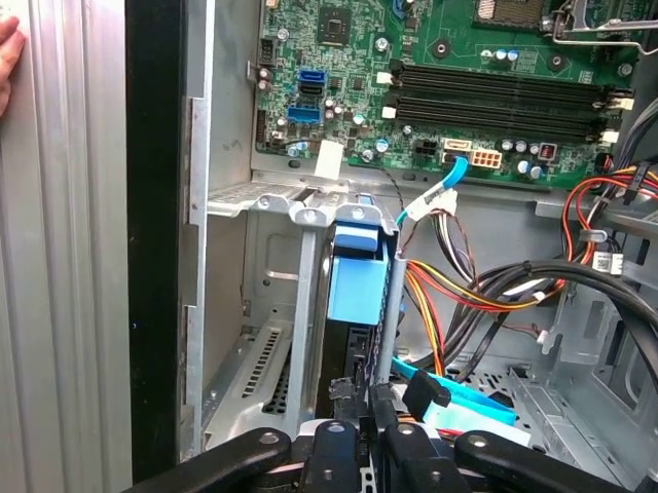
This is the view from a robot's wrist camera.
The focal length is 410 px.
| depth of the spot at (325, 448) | 100 mm |
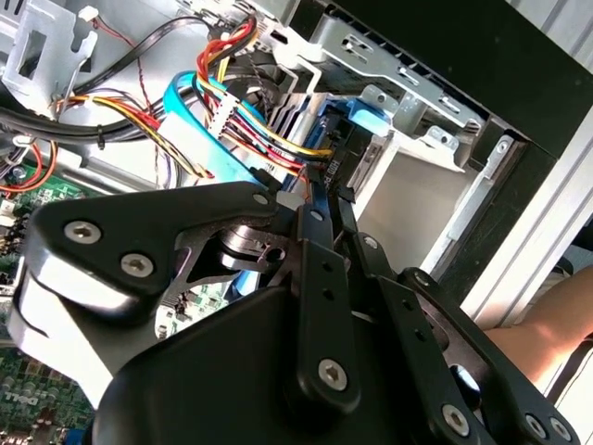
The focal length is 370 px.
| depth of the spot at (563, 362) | 443 mm |
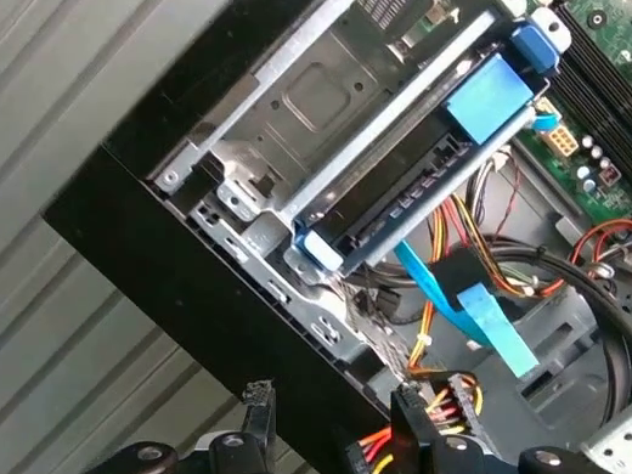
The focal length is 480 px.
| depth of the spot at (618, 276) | 313 mm |
